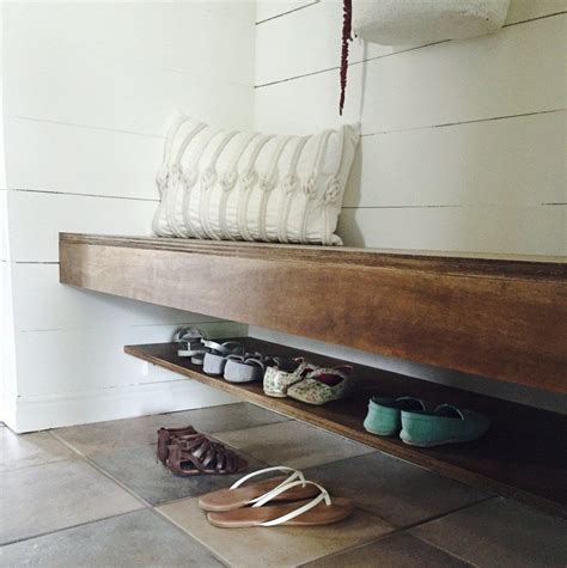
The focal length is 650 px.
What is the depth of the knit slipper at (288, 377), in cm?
129.8
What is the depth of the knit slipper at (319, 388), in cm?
125.8
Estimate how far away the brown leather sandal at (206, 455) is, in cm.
144.9
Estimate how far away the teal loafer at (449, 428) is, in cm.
100.1
